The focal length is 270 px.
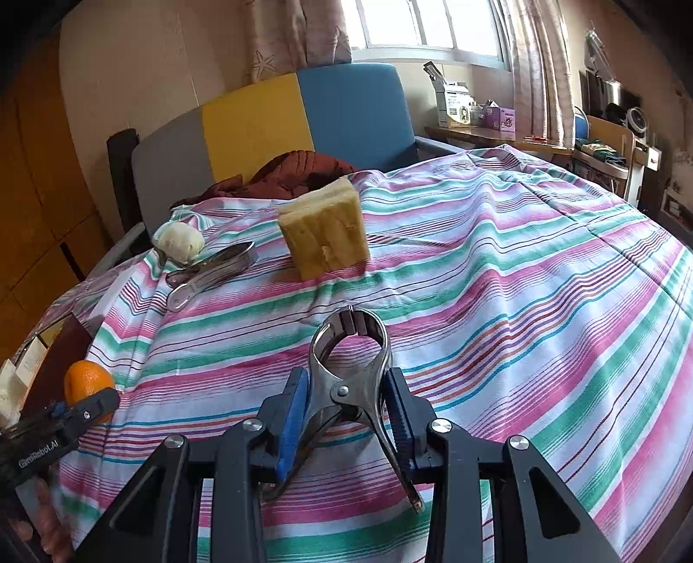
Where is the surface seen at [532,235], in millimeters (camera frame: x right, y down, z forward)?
(210, -76, 237)

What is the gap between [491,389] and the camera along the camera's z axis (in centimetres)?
12.0

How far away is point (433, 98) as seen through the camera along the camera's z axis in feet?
3.106

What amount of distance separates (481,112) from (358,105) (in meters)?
0.712

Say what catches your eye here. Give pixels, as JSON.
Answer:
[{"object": "metal spring clamp", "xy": [348, 372]}]

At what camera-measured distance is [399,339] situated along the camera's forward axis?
16.6 cm

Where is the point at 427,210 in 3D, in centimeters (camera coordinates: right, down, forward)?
(10.4, -11.7, 31.1)

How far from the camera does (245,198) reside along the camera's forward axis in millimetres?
538

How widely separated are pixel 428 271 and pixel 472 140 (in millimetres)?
875

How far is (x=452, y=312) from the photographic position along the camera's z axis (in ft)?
0.568

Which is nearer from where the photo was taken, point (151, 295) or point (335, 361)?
point (335, 361)

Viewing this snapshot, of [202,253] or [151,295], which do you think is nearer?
[151,295]

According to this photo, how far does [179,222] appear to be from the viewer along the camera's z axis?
321 millimetres

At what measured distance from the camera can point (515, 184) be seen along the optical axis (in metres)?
0.343

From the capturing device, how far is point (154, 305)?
0.814ft

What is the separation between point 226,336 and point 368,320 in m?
0.119

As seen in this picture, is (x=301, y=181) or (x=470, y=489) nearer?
(x=470, y=489)

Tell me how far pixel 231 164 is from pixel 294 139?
241 mm
